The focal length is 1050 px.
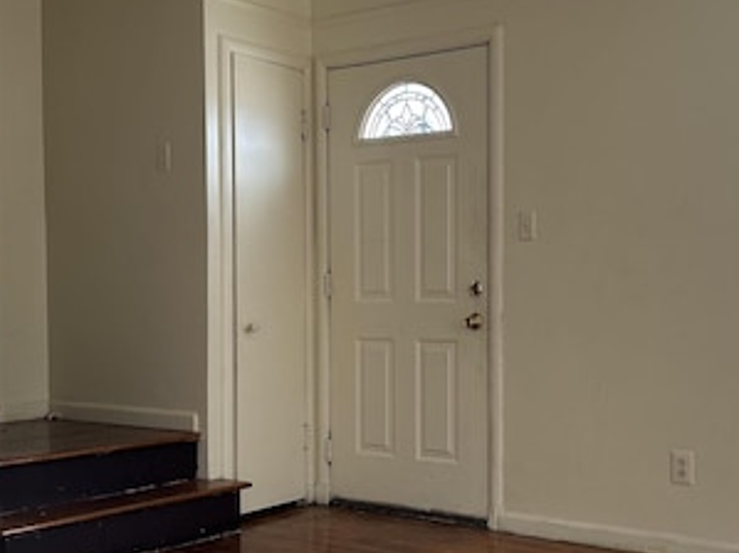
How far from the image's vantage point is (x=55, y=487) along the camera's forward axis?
4.31 meters

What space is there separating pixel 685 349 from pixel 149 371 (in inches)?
99.1

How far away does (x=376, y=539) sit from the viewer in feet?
14.9

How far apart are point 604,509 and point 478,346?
0.93 metres

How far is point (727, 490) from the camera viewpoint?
3987 millimetres

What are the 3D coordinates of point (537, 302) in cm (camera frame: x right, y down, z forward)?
(74, 12, 457)

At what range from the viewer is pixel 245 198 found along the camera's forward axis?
5038 mm

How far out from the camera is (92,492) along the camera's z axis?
14.5 ft

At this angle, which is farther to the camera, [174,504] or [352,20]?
[352,20]

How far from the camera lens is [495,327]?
15.4ft

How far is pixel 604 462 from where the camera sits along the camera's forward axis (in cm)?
434

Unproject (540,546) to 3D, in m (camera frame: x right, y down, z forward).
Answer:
(0.72, 1.15, 4.36)

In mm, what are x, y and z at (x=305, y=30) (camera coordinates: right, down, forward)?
(-314, -1228, 5367)

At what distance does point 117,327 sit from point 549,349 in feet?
7.04

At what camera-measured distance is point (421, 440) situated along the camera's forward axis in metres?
4.97

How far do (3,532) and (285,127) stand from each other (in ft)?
7.72

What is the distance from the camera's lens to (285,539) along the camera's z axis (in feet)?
15.0

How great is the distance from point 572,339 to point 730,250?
792 mm

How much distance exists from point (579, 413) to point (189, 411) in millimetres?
1798

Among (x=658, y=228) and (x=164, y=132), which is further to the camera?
(x=164, y=132)
